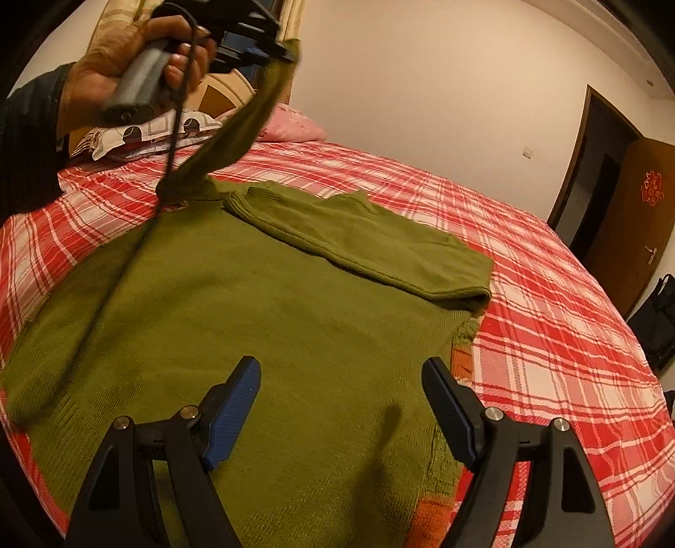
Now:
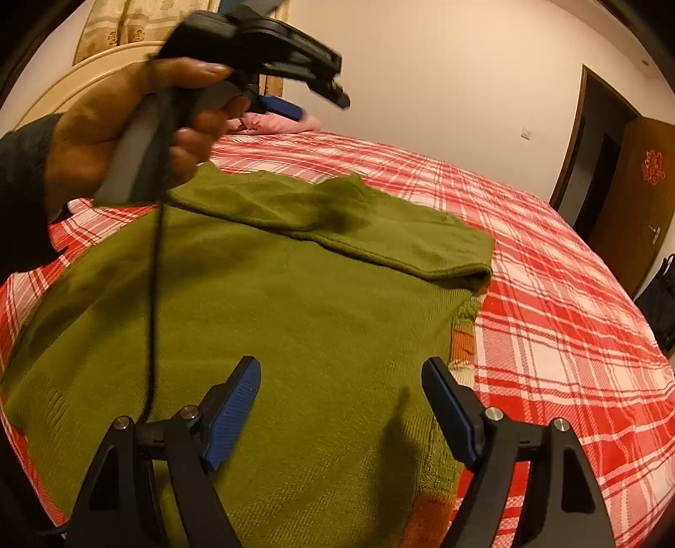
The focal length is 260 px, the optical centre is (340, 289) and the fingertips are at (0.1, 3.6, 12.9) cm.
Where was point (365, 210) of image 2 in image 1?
[371, 228]
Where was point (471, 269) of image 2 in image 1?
[471, 292]
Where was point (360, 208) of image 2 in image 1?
[366, 225]
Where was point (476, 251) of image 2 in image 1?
[476, 273]
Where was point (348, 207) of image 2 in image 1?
[355, 224]
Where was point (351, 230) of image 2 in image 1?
[358, 248]
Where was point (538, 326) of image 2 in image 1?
[532, 347]
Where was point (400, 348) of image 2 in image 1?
[405, 366]
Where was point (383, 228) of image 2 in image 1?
[388, 247]
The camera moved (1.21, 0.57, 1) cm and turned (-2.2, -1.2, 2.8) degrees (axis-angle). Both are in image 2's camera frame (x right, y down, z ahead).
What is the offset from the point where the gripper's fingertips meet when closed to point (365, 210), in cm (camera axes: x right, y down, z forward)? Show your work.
Match in image 1: (371, 228)
Lens distortion: small
Corrected for the turn = (371, 228) rotated by (2.2, 1.2, -2.8) degrees = (374, 216)
Parallax in x = 374 - 365 = 9 px, too small to triangulate
Depth ≈ 32.1 cm
Right of the camera ≈ 3.3 cm
Down from the camera ≈ -10.1 cm
Offset = (right, down, depth) - fingertips = (3.3, -10.1, 32.1) - (0.1, 3.6, 12.9) = (3.2, -13.7, 19.2) cm
Between the fingers? no
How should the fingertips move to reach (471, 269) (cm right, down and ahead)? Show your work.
Match in image 1: (471, 292)
Lens distortion: small
Corrected for the turn = (471, 292) rotated by (2.2, 1.2, -2.8) degrees = (478, 275)
Parallax in x = 478 - 471 = 7 px, too small to triangulate
Depth ≈ 21.5 cm
Right of the camera ≈ 12.0 cm
Down from the camera ≈ -1.8 cm
Offset = (right, down, depth) - fingertips = (12.0, -1.8, 21.5) - (0.1, 3.6, 12.9) = (11.9, -5.4, 8.6) cm
Between the fingers? no
